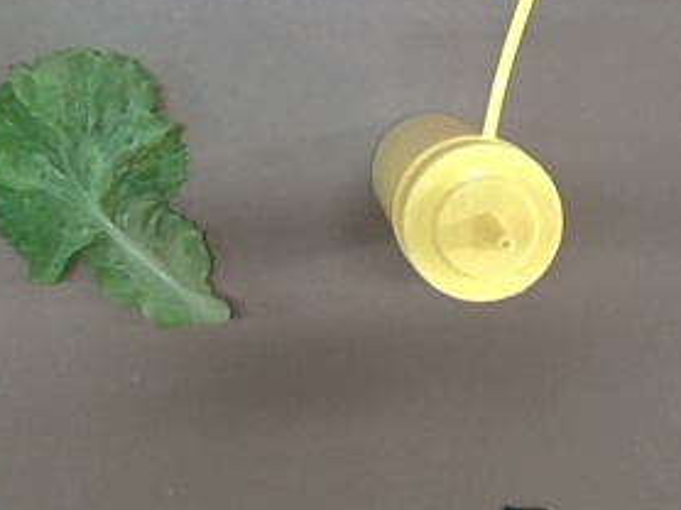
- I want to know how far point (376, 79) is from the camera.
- 51.2 centimetres.
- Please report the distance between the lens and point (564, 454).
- 56.2 centimetres.
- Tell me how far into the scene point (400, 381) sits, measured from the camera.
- 54.9 centimetres.
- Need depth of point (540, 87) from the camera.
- 51.6 centimetres.
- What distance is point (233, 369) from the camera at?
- 54.5 centimetres.
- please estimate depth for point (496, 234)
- 35.1 centimetres.
